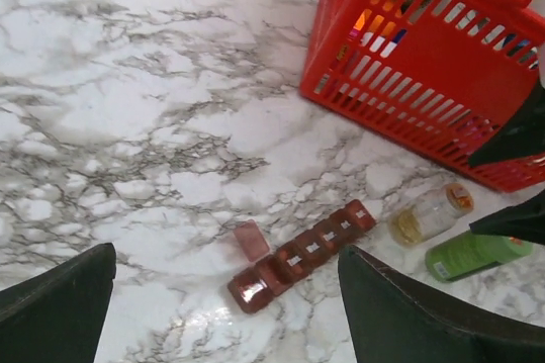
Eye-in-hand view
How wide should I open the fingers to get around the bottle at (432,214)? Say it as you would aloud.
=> Five centimetres.
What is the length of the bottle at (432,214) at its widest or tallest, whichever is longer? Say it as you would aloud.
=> Ten centimetres.
